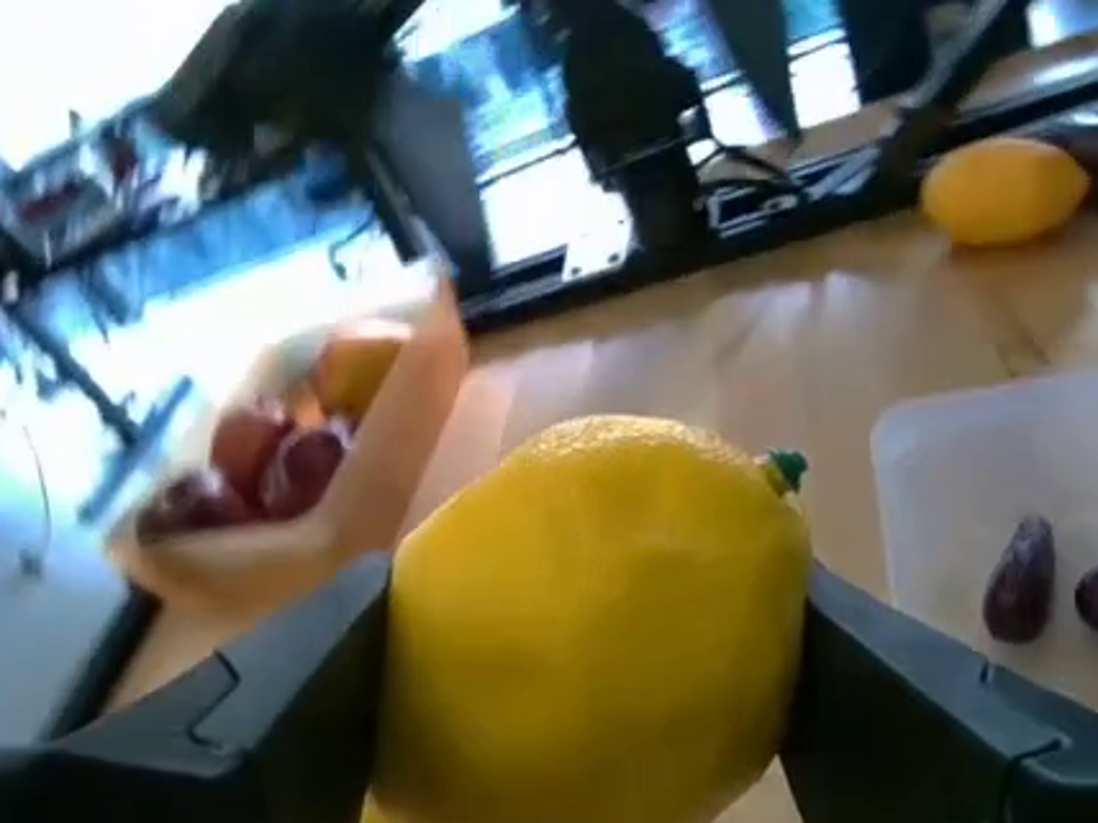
Which border of the image, left or right, is nearer to the apple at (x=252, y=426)?
Answer:
left
If every pixel's x is replaced by image width minus x, does the lemon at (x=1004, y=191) then sit to the right or left of the apple?
Answer:
left
To blur out the lemon for privacy, which half of the image can stay sharp, left or right?
Answer:
left
